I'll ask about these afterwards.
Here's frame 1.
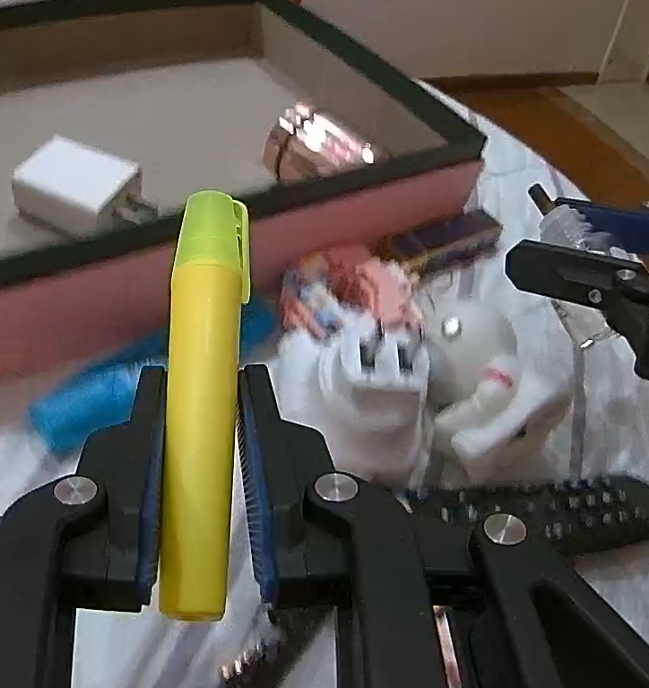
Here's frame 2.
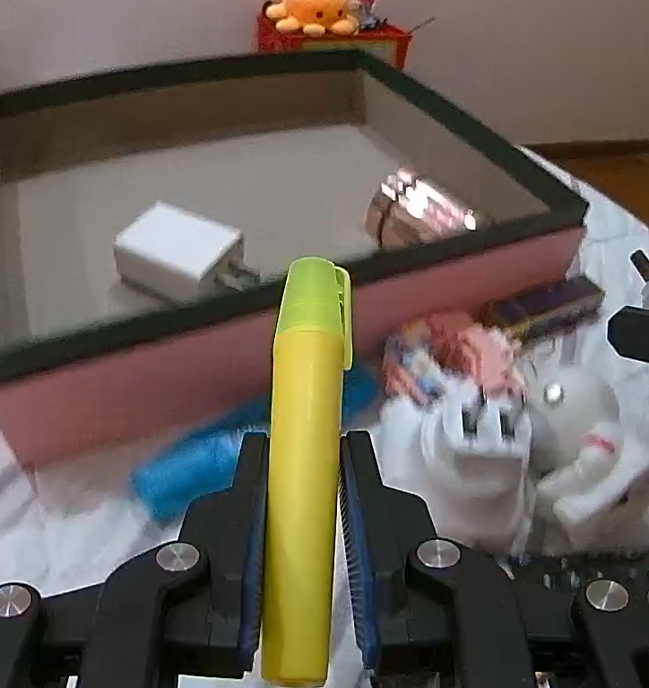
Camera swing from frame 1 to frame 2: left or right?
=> left
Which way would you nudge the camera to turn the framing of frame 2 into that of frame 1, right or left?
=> right
